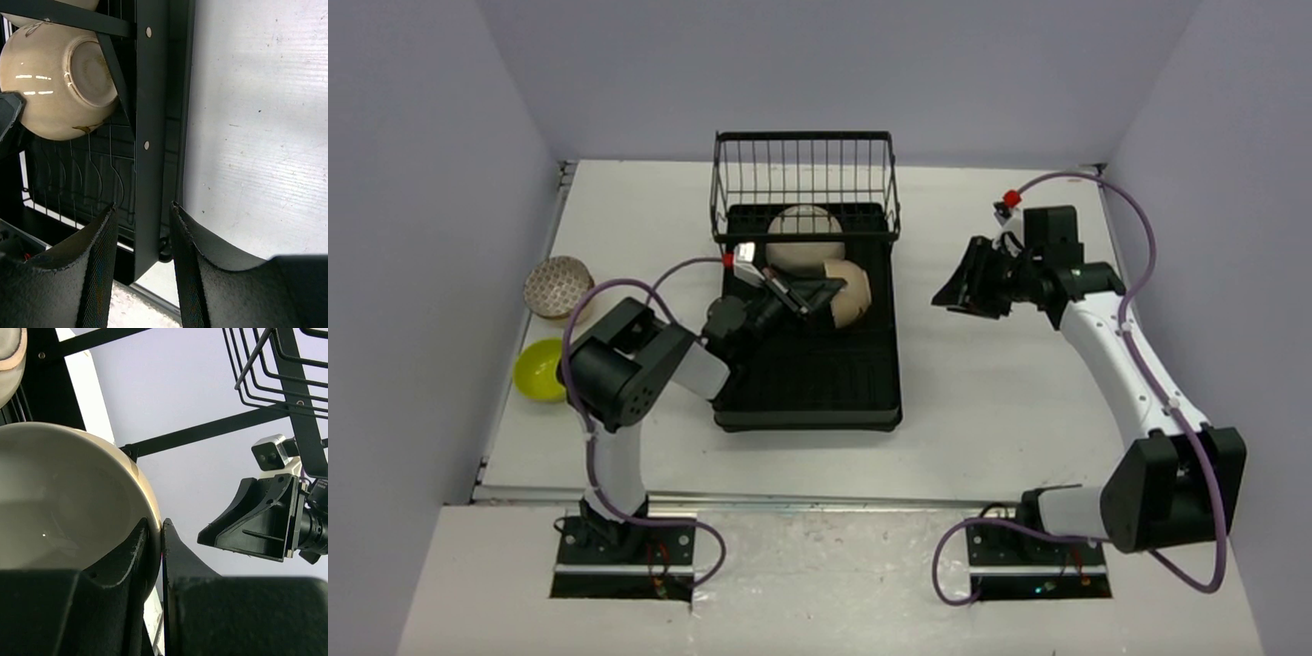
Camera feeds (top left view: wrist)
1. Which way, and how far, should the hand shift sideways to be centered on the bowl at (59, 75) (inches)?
2.8 in to the left
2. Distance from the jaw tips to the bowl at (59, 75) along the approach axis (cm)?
11.8 cm
